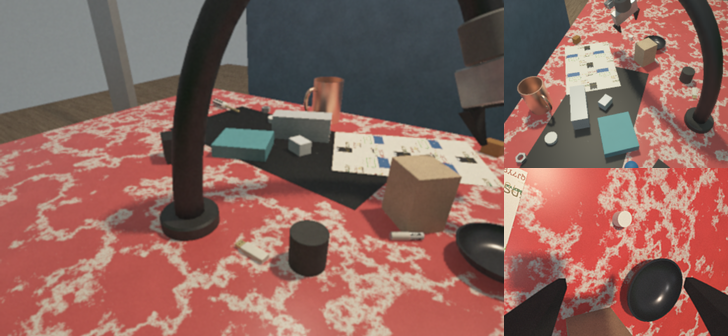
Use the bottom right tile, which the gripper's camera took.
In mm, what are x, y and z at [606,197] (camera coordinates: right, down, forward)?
(-13, -72, 203)

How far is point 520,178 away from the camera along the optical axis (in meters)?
0.16

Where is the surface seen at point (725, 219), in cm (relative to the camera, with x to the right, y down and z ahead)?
(22.1, -6.6, 32.0)

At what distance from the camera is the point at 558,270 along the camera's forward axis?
0.637 ft

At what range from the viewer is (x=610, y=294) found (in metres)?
0.24

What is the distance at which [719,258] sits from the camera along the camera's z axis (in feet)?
1.11

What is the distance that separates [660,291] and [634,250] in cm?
9.5

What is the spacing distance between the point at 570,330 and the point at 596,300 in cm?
5.6

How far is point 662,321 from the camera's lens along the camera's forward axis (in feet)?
0.99

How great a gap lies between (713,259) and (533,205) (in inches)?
13.63

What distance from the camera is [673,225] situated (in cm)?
26.3

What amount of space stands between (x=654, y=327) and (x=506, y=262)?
10.70 inches

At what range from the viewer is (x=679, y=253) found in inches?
11.12

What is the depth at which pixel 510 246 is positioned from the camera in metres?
0.17

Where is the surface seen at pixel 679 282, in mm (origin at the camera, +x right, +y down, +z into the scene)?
(108, 53, 263)

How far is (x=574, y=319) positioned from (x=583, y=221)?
0.439ft

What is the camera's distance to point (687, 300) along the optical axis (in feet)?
1.06
